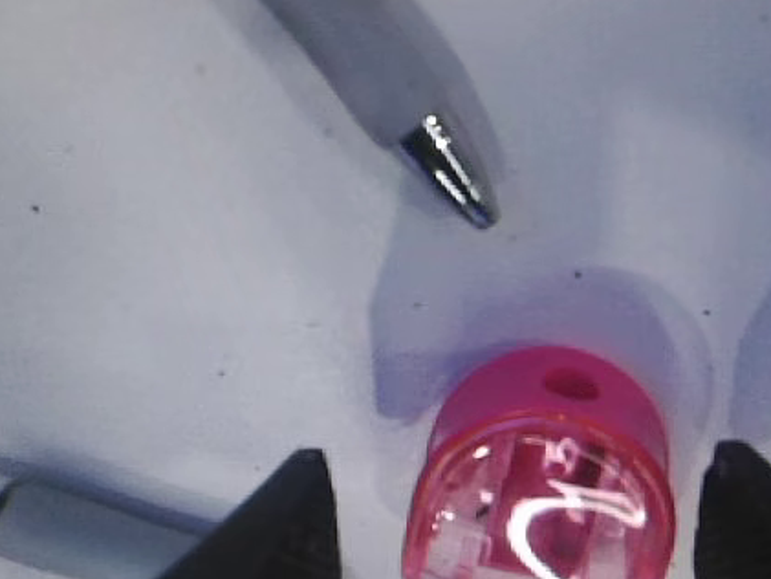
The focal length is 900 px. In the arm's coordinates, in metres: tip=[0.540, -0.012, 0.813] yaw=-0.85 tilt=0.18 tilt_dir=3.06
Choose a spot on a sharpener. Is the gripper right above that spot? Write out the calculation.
Sharpener: at (544, 510)
Going straight down, the gripper lands at: (510, 470)
Gap right in the picture: about 0.005 m
Gap up in the picture: about -0.004 m
Picture right, in the arm's axes = (cos(yaw), sin(yaw)) = (cos(-0.85), sin(-0.85)) = (0.660, -0.751)
Picture up, in the arm's axes = (-sin(yaw), cos(yaw)) = (0.751, 0.660)
Move = gap right * picture right + gap up * picture up = 0.005 * (0.660, -0.751) + (-0.004) * (0.751, 0.660) = (0.000, -0.006) m
Target = tip + move = (0.540, -0.012) + (0.000, -0.006) = (0.540, -0.018) m
Distance to move = sqrt(0.000^2 + (-0.006)^2) = 0.006 m
Lined up (within 0.02 m)? 0.006 < 0.02, so yes
